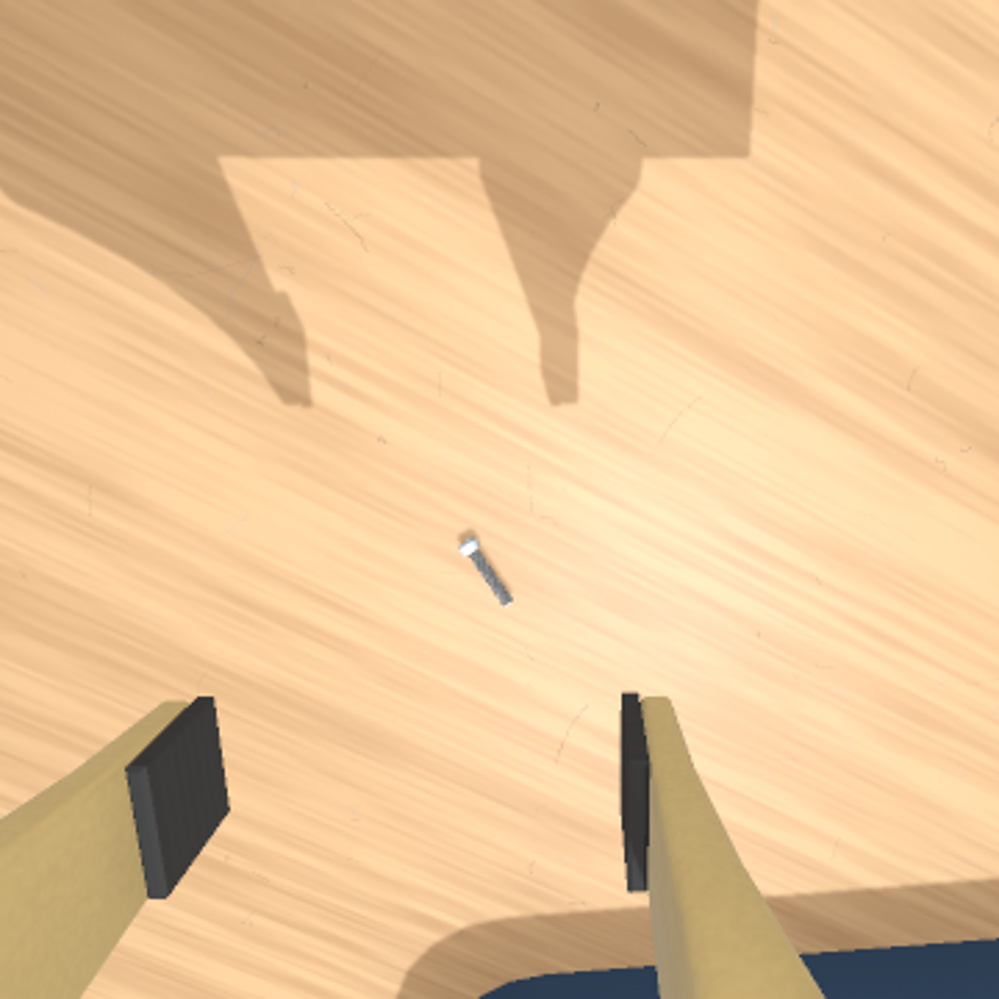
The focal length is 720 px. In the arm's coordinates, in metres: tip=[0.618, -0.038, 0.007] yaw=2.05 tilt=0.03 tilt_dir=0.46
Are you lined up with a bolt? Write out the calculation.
Bolt: at (487, 570)
Where the gripper would land: (497, 535)
Gap right in the picture: about -0.001 m
Gap up in the picture: about -0.007 m
Picture right, in the arm's axes = (cos(yaw), sin(yaw)) = (cos(2.05), sin(2.05)) = (-0.461, 0.887)
Picture up, in the arm's axes = (-sin(yaw), cos(yaw)) = (-0.887, -0.461)
Move = gap right * picture right + gap up * picture up = -0.001 * (-0.461, 0.887) + (-0.007) * (-0.887, -0.461) = (0.007, 0.002) m
New position = tip + move = (0.618, -0.038) + (0.007, 0.002) = (0.625, -0.036) m
Length of the move = sqrt(0.007^2 + 0.002^2) = 0.007 m
Lined up (within 0.02 m)? 0.007 < 0.02, so yes
